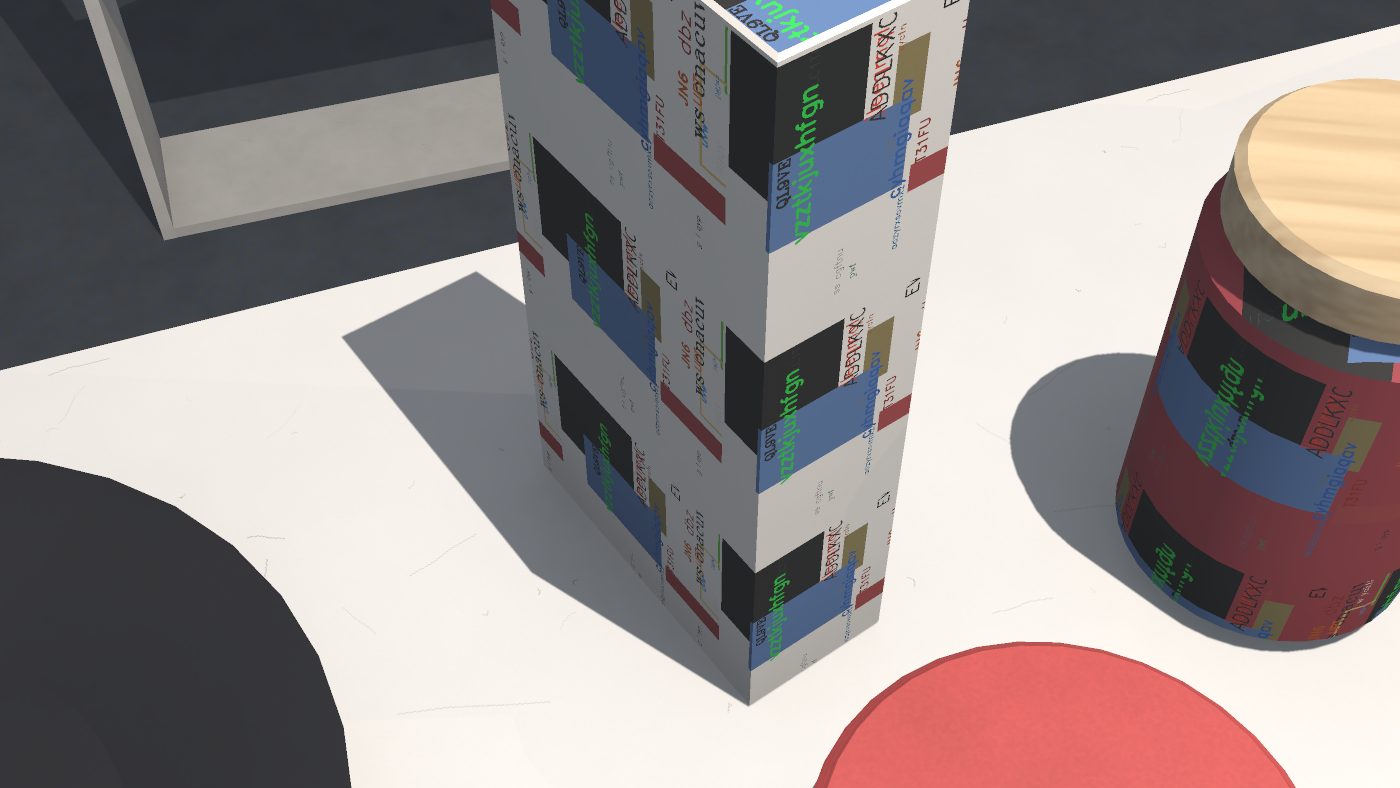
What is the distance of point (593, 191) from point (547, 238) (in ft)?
0.106

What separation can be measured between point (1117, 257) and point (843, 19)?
23.8 cm

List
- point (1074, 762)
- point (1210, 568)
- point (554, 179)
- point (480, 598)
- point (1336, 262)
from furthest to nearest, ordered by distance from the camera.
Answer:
1. point (480, 598)
2. point (1210, 568)
3. point (554, 179)
4. point (1336, 262)
5. point (1074, 762)

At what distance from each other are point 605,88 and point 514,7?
2.9 centimetres

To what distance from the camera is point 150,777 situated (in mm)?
343

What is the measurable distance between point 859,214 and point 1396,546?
6.03 inches

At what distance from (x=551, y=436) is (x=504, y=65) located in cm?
10.6

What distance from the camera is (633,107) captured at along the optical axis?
0.896 ft

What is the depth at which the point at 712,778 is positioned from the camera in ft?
1.148

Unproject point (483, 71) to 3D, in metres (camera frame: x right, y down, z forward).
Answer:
(-0.254, -0.378, 1.944)

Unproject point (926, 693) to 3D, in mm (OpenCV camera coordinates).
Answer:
(34, 44, 246)

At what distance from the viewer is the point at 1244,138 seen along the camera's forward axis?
31.6 centimetres

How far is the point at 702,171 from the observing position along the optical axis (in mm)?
263

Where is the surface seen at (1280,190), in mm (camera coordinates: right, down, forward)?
(107, -37, 305)

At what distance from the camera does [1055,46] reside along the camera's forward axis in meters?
1.974

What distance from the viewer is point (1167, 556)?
1.201 ft

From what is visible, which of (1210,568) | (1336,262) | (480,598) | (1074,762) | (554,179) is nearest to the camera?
(1074,762)

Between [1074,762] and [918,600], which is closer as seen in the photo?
[1074,762]

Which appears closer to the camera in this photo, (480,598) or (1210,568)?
(1210,568)

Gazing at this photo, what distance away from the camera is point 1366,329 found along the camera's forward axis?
0.297m

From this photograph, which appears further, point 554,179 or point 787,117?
point 554,179

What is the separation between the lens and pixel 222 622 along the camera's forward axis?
1.178 feet

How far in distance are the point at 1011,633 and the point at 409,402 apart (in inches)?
6.26
